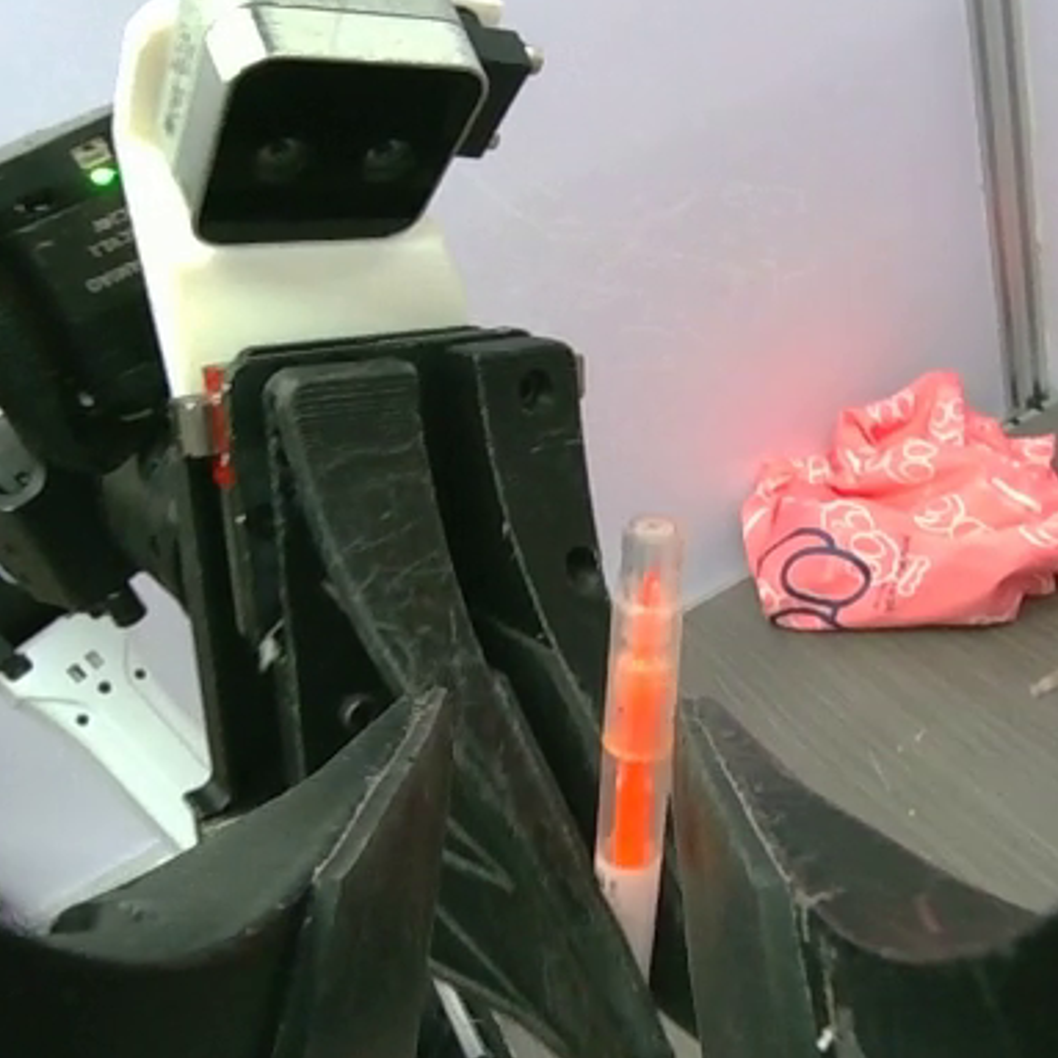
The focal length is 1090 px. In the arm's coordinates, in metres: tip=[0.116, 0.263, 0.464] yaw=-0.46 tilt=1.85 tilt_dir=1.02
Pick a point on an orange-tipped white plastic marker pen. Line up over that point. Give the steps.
Orange-tipped white plastic marker pen: at (647, 592)
Where the gripper would land: (591, 793)
Error right in the picture ≈ 0.017 m
Error up in the picture ≈ 0.002 m
Picture right, in the arm's axes = (cos(yaw), sin(yaw)) = (cos(-0.46), sin(-0.46)) = (0.896, -0.444)
Picture up, in the arm's axes = (-sin(yaw), cos(yaw)) = (0.444, 0.896)
Move = error right × picture right + error up × picture up = 0.017 × (0.896, -0.444) + 0.002 × (0.444, 0.896) = (0.016, -0.006) m
Target = tip + move = (0.116, 0.263) + (0.016, -0.006) = (0.132, 0.257) m
Length of the move = √(0.016² + (-0.006)²) = 0.017 m
Lined up to begin with (within 0.02 m)? 0.017 < 0.02, so yes
